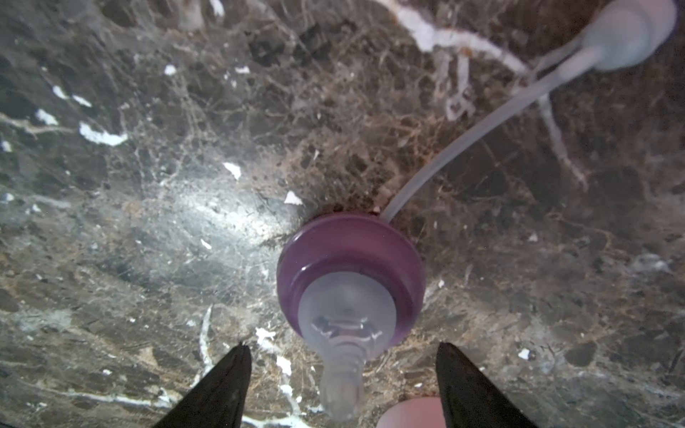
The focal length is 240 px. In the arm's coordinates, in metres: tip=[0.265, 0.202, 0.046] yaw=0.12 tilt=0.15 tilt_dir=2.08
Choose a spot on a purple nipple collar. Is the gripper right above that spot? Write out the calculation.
Purple nipple collar: at (350, 275)
Spot straight below the gripper: (344, 300)
Offset right in the picture ≈ 0.004 m
Offset up in the picture ≈ 0.030 m
Picture right, in the arm's axes = (cos(yaw), sin(yaw)) = (cos(0.12), sin(0.12)) = (0.993, 0.120)
Picture up, in the arm's axes = (-sin(yaw), cos(yaw)) = (-0.120, 0.993)
Move = offset right × picture right + offset up × picture up = 0.004 × (0.993, 0.120) + 0.030 × (-0.120, 0.993) = (0.000, 0.030) m
Target = tip + move = (0.265, 0.202) + (0.000, 0.030) = (0.265, 0.232) m
Length of the move = √(0.000² + 0.030²) = 0.030 m
Lined up (within 0.02 m)? 0.030 ≥ 0.02, so no
